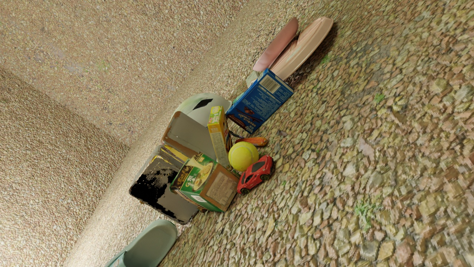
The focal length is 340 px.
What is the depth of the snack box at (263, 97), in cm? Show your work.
Edges: (281, 79), (237, 125)
Physical size: about 15.4 cm
Apparent size = sqrt((281 - 237)^2 + (125 - 79)^2) = 64 px
Depth = focal length * physical size / apparent size = 340 * 15.4 / 64 = 81.8 cm
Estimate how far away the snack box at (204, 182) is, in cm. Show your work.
Edges: (181, 168), (233, 199)
Physical size: about 13.4 cm
Apparent size = sqrt((233 - 181)^2 + (199 - 168)^2) = 61 px
Depth = focal length * physical size / apparent size = 340 * 13.4 / 61 = 74.7 cm
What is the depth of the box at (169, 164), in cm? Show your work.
Edges: (206, 128), (156, 210)
Physical size: about 25.1 cm
Apparent size = sqrt((206 - 156)^2 + (210 - 128)^2) = 96 px
Depth = focal length * physical size / apparent size = 340 * 25.1 / 96 = 88.9 cm
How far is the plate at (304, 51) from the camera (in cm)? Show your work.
Edges: (330, 18), (276, 74)
Physical size: about 20.1 cm
Apparent size = sqrt((330 - 276)^2 + (74 - 18)^2) = 78 px
Depth = focal length * physical size / apparent size = 340 * 20.1 / 78 = 87.6 cm
